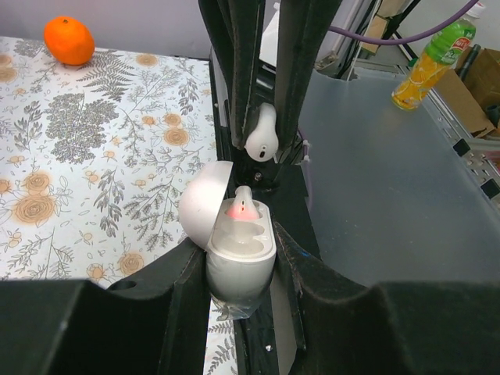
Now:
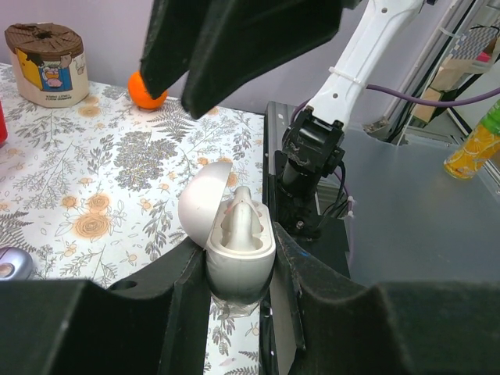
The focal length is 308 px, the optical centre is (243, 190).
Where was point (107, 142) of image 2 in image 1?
[33, 111]
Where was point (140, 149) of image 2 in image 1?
[74, 115]
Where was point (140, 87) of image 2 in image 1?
[62, 39]
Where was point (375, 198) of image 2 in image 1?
[329, 138]
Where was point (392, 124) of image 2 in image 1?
[341, 58]
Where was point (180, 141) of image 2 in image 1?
[119, 100]
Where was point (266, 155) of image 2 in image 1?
[215, 105]
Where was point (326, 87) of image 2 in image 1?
[272, 27]
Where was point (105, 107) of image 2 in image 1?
[21, 67]
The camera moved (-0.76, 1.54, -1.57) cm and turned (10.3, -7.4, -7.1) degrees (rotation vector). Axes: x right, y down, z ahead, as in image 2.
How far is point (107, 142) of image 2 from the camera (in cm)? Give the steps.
Match in image 1: (33, 111)
Lens distortion: small
Corrected for the turn = (33, 111) rotated by (-10.3, 7.4, 7.1) degrees = (99, 151)
Shift in y = 151 - 142 = 9 px, too small to triangulate
Estimated depth ≈ 53.4 cm
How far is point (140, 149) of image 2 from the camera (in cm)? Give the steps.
Match in image 1: (74, 115)
Lens distortion: small
Corrected for the turn = (74, 115) rotated by (-10.3, 7.4, 7.1) degrees = (133, 158)
Shift in y = 158 - 149 = 9 px, too small to triangulate
Estimated depth ≈ 53.9 cm
